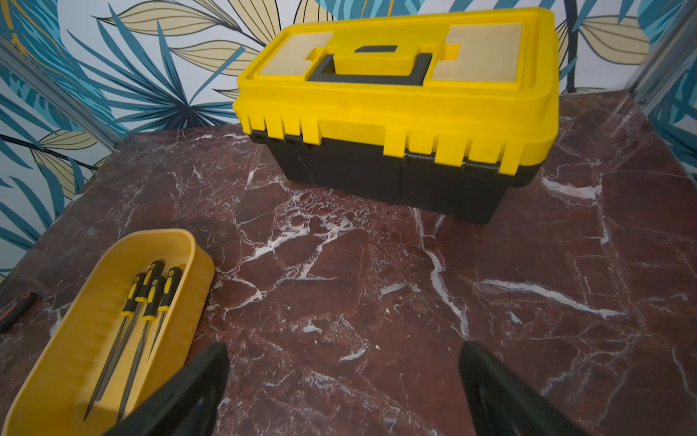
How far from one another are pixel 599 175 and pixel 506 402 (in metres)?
0.414

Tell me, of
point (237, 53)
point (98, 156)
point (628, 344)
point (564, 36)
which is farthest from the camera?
point (98, 156)

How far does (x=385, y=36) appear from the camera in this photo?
28.6 centimetres

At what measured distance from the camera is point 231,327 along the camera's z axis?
0.333 metres

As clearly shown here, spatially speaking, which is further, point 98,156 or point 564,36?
point 98,156

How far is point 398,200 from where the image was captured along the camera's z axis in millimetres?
363

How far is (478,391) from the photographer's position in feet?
0.277

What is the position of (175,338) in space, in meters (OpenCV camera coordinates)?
(-0.203, 0.141, 0.298)

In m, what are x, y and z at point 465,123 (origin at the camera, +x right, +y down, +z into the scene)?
(0.107, -0.074, 0.213)

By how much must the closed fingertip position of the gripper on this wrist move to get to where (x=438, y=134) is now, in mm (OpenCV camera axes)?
(87, -119, 129)

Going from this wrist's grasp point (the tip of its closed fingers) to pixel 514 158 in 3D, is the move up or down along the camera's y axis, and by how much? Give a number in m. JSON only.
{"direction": "up", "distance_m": 0.095}

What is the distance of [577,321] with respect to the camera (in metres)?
0.257

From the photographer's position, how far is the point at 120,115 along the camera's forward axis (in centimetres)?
63.6

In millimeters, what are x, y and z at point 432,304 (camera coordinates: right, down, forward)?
(108, 101, 294)

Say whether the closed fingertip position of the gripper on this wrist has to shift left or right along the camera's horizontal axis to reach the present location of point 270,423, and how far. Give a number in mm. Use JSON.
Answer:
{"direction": "left", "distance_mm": 80}

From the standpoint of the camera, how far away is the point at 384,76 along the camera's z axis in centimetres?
24.4

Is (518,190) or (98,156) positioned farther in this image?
(98,156)

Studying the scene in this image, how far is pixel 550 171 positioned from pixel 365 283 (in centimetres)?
30.5

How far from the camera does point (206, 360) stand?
82 millimetres

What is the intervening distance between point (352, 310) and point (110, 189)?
625 mm

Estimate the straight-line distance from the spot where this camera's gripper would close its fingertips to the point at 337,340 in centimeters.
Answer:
22.1

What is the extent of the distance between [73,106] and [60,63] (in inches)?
4.30

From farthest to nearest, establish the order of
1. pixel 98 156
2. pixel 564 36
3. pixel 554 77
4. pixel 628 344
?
pixel 98 156 → pixel 564 36 → pixel 628 344 → pixel 554 77

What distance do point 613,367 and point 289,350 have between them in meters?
0.333

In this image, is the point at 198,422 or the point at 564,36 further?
the point at 564,36

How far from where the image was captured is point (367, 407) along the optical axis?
0.256 meters

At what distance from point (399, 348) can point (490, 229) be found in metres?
0.189
